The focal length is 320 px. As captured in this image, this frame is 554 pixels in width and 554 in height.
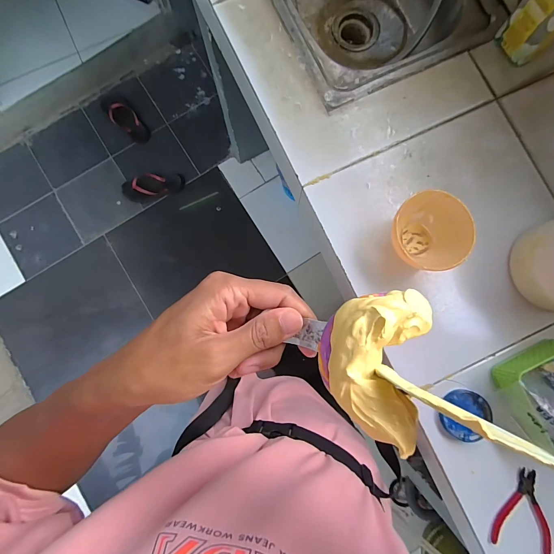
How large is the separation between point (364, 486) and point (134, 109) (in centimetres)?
163.1

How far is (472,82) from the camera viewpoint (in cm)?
58.6

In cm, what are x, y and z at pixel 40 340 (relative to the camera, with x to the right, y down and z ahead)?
(-101.8, 27.5, 136.0)

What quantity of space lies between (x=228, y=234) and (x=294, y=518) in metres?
1.282

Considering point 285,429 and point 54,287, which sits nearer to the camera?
point 285,429

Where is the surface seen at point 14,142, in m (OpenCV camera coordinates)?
(-1.161, -0.596, 1.403)

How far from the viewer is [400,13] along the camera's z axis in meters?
0.731

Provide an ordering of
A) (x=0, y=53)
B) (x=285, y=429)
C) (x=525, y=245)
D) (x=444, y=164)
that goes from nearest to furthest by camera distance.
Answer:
(x=285, y=429)
(x=525, y=245)
(x=444, y=164)
(x=0, y=53)

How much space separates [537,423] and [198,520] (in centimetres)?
49.1

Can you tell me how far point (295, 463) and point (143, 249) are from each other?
51.88 inches

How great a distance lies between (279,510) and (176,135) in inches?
58.98

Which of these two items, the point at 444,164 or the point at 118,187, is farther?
the point at 118,187

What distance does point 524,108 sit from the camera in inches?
22.94

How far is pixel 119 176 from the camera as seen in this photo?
139.3cm

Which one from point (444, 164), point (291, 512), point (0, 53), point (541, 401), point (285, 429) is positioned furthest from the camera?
point (0, 53)

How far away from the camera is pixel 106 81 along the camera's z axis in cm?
142.5

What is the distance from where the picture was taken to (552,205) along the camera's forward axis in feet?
1.828

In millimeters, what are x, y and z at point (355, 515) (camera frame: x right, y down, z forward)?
(73, 220, 292)

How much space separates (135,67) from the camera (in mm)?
1424

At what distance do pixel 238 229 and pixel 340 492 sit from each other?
1.228 metres

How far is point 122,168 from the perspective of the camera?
139.9cm

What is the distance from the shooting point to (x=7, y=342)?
134.9 centimetres

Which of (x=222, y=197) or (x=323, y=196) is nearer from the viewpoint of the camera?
(x=323, y=196)
